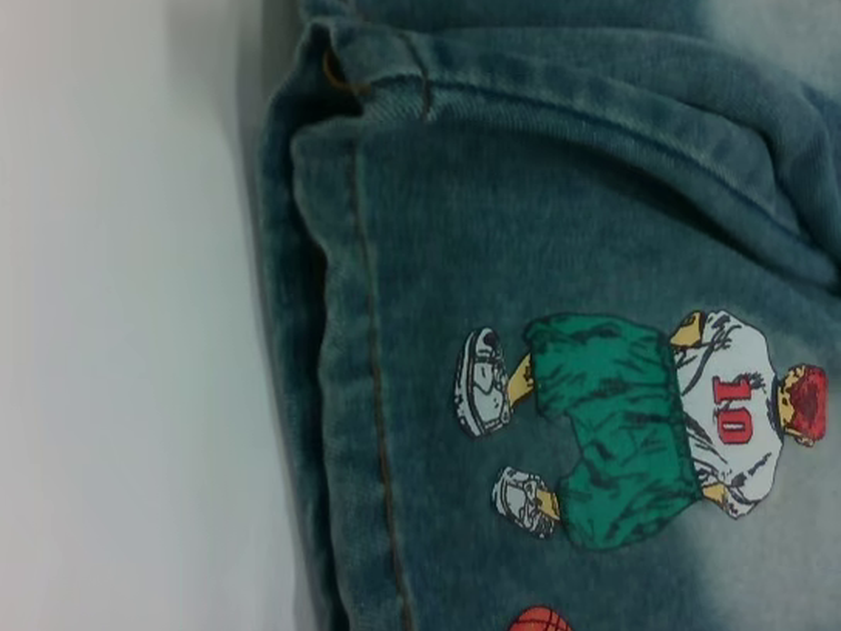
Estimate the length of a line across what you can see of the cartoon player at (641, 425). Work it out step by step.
Actual size ~ 5.3 cm
Endpoints: (638, 327), (645, 537)
Size in the image = sqrt((645 - 638)**2 + (537 - 327)**2) = 210 px
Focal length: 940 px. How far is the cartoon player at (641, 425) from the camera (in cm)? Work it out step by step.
Distance from the camera = focal length * actual size / size in the image = 940 * 5.3 / 210 = 23.7 cm
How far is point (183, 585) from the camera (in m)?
0.167
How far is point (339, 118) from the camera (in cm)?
17.3
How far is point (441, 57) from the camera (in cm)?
17.9
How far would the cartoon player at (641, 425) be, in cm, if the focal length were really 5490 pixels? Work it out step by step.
Distance from the camera = focal length * actual size / size in the image = 5490 * 5.3 / 210 = 138.6 cm
